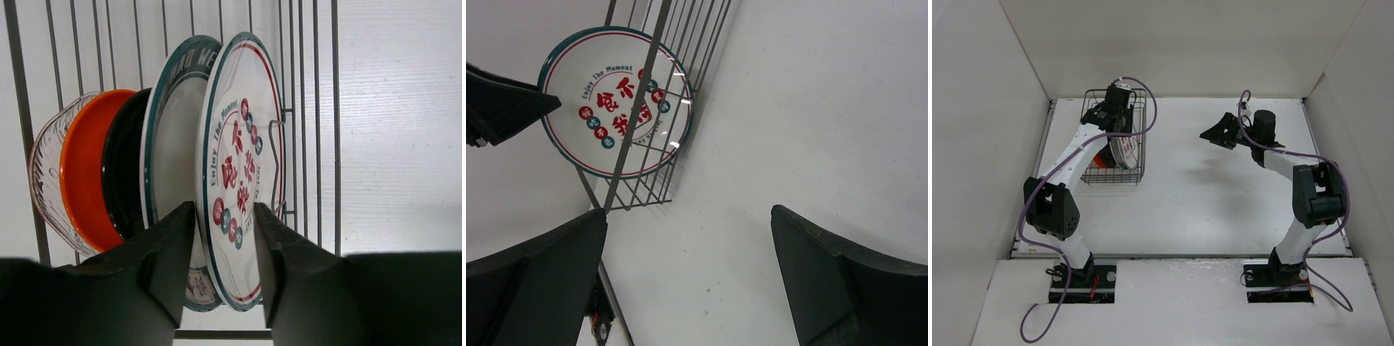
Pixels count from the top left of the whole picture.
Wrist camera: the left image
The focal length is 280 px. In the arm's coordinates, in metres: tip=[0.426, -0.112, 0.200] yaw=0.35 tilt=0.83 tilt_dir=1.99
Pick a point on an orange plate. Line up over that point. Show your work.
Orange plate: pixel (83, 170)
Where the gripper would land: (224, 204)
Error right in the picture ≈ -0.108 m
Error up in the picture ≈ 0.018 m
Picture right, in the arm's axes = (cos(yaw), sin(yaw)) = (cos(0.35), sin(0.35)) = (0.939, 0.343)
Picture up, in the arm's axes = (-sin(yaw), cos(yaw)) = (-0.343, 0.939)
Move = error right × picture right + error up × picture up = -0.108 × (0.939, 0.343) + 0.018 × (-0.343, 0.939) = (-0.108, -0.020) m
New position = tip + move = (0.426, -0.112) + (-0.108, -0.020) = (0.318, -0.132) m
Length of the move = √((-0.108)² + (-0.020)²) = 0.110 m
Lined up before the move (within 0.02 m)? 0.110 ≥ 0.02, so no
